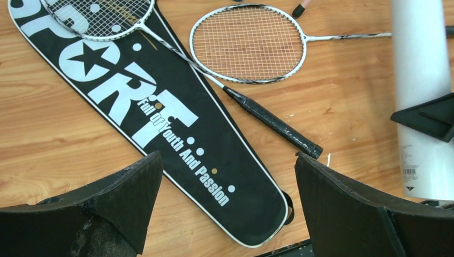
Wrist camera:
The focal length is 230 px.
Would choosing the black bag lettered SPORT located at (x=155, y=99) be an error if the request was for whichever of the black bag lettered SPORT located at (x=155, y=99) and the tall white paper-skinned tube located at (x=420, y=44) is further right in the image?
yes
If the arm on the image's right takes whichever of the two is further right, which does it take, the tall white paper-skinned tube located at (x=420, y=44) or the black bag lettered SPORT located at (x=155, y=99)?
the tall white paper-skinned tube
